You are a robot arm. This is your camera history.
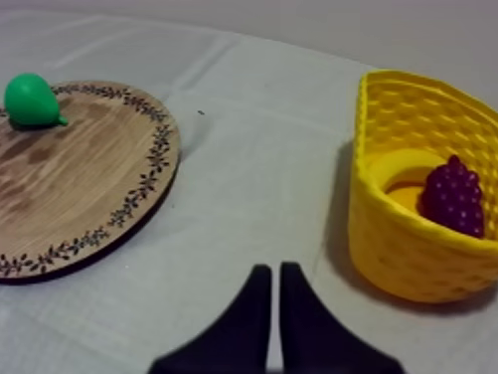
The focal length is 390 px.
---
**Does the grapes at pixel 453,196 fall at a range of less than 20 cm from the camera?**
No.

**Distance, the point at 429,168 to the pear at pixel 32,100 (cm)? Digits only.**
45.7

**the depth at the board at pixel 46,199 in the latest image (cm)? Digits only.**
34.2

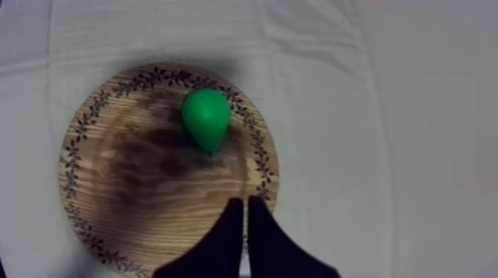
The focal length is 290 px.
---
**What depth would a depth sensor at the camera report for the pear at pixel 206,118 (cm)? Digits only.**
34.0

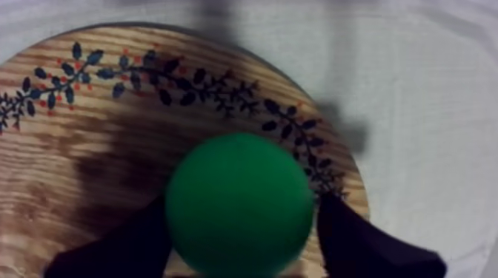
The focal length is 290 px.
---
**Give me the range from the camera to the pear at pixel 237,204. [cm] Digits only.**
10.4

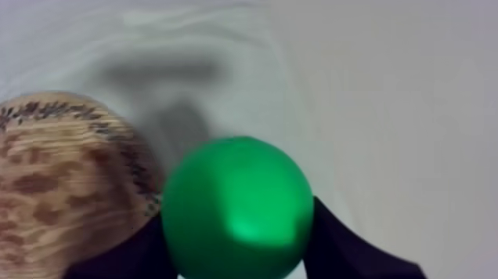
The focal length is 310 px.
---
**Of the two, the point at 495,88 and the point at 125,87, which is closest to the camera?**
point at 495,88

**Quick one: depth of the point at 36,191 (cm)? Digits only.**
28.8

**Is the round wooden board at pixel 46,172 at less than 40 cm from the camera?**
Yes.

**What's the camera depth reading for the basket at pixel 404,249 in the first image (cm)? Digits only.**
24.9

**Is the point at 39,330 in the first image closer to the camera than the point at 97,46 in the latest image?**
Yes.

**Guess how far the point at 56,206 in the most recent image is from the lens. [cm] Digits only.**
29.6

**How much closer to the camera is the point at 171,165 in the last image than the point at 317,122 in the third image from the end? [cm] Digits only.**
9.9

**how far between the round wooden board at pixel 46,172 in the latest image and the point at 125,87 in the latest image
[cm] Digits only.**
13.9

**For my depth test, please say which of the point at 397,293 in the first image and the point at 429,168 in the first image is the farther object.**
point at 429,168 in the first image

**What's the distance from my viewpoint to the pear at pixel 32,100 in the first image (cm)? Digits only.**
39.3

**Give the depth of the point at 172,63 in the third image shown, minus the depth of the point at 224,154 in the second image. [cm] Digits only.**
-27.9

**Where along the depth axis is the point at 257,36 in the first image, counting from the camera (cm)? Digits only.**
62.9

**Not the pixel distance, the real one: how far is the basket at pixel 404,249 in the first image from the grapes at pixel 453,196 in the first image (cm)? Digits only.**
12.3

